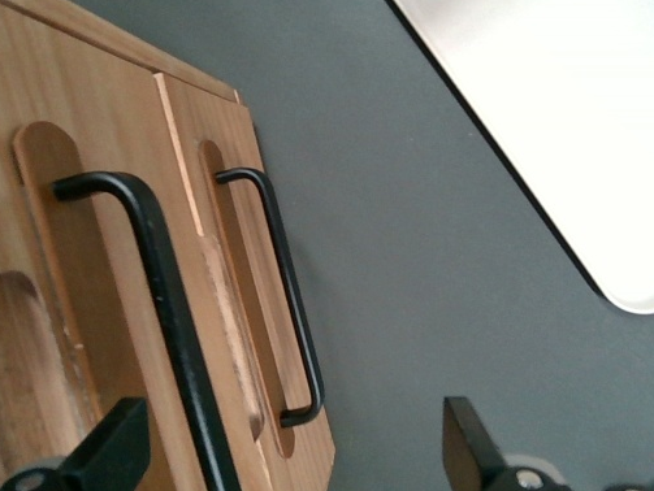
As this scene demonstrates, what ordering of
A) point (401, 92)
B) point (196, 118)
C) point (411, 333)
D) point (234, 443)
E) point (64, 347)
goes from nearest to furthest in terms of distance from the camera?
point (64, 347), point (234, 443), point (196, 118), point (401, 92), point (411, 333)

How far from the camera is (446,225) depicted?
41.9cm

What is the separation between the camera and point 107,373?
0.172 meters

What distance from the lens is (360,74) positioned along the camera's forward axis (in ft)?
1.350

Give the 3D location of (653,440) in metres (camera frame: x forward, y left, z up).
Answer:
(0.418, -0.271, -0.162)

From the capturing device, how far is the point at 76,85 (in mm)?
198

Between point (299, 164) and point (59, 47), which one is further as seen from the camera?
point (299, 164)

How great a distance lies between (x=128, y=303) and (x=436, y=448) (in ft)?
1.149

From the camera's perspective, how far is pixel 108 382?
172 mm

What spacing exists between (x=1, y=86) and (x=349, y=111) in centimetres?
29.4

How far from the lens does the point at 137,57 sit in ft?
0.849

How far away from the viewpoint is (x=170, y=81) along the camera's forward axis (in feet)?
0.937

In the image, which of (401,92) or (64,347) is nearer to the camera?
(64,347)

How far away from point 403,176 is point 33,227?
30.9 cm

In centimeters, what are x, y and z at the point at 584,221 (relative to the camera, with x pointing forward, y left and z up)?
(39.9, -20.5, 1.9)

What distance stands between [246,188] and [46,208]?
0.214 m

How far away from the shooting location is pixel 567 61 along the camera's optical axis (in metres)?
0.383

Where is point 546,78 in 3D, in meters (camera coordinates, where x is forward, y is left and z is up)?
(0.387, -0.171, 0.131)

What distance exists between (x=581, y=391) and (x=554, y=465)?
0.071 meters

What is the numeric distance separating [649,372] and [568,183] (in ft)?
0.554

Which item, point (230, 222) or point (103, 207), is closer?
point (103, 207)

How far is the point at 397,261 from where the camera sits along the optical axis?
431 millimetres

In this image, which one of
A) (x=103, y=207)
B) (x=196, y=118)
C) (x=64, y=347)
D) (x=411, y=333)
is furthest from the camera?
(x=411, y=333)
